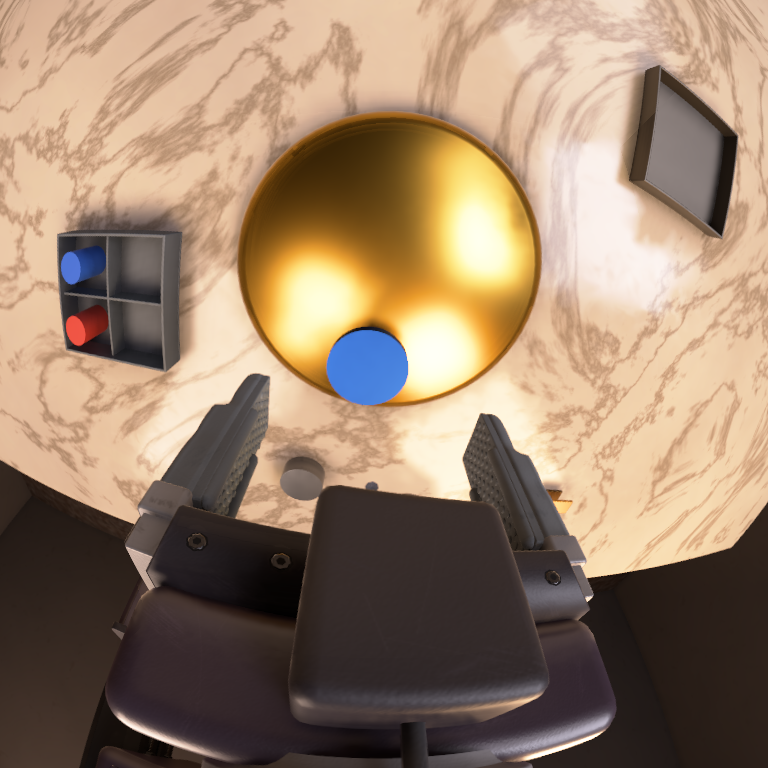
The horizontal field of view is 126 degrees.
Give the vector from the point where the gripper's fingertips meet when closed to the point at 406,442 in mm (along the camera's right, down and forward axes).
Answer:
(29, 45, 208)

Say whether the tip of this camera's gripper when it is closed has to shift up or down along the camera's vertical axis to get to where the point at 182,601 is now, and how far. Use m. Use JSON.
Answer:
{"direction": "down", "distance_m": 0.021}

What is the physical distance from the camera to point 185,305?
29.2 cm

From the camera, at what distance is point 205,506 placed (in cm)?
8.1

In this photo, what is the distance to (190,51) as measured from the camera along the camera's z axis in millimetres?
177

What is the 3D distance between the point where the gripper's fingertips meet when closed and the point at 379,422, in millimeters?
197

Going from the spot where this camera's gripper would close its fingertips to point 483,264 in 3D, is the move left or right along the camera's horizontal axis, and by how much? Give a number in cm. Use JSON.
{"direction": "right", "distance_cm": 8.4}

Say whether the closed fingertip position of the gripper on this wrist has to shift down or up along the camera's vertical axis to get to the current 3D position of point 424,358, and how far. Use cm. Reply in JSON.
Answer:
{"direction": "up", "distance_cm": 3.8}

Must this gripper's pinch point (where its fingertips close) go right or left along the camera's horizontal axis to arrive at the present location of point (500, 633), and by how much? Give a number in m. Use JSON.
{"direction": "right", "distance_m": 0.020}

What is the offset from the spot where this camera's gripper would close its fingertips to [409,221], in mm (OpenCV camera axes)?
(24, -138, 85)

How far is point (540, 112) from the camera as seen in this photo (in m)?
0.216

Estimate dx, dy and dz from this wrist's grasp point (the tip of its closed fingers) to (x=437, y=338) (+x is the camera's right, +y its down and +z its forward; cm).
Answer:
(5.0, -5.4, 12.8)

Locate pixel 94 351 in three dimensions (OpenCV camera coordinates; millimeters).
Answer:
(-311, -35, 284)

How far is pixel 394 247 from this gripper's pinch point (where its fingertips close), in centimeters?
15.3

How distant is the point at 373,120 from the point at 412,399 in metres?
0.235

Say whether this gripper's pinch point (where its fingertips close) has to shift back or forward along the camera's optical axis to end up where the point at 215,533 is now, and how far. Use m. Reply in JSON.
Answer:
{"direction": "back", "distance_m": 0.096}

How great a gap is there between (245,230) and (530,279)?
0.234 meters

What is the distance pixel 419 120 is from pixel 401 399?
234 mm

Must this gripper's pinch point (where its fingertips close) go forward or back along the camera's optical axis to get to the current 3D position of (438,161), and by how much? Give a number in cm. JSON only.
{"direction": "forward", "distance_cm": 6.3}

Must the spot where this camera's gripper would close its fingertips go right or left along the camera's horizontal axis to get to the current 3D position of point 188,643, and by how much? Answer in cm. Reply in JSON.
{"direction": "left", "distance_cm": 2.6}
